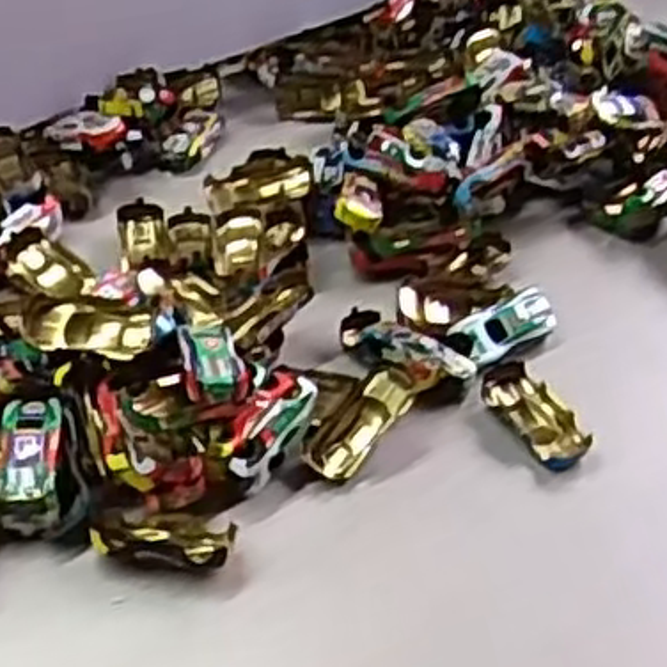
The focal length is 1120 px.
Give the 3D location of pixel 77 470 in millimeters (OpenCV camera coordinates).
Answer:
(-115, 62, 497)

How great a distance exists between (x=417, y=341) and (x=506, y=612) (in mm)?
153

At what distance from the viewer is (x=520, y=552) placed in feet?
1.650

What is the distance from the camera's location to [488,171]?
649 millimetres

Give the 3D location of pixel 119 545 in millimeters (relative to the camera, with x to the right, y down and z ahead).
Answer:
(-92, 91, 473)

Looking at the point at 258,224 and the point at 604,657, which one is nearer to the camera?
the point at 604,657

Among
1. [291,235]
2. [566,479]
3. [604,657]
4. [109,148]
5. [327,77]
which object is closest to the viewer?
[604,657]

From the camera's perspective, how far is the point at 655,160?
725 mm

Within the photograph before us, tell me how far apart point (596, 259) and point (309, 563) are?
0.279m

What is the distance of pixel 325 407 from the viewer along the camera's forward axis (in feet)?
1.793

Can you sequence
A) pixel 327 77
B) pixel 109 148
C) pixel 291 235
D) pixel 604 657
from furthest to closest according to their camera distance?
pixel 327 77 → pixel 109 148 → pixel 291 235 → pixel 604 657

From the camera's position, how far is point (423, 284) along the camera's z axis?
2.018 feet

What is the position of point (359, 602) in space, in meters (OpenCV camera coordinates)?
(0.011, 0.118, 0.483)

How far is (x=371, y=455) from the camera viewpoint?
1.762ft

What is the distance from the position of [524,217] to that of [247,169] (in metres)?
0.173

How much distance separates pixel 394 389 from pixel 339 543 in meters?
0.080

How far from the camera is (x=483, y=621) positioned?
48.1cm

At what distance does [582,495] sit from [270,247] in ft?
0.723

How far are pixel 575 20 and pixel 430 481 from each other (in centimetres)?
41.9

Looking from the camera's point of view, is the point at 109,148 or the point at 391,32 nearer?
the point at 109,148

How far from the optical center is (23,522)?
485 millimetres

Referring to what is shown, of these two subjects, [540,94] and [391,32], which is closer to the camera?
[540,94]

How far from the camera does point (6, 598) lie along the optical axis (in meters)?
0.468
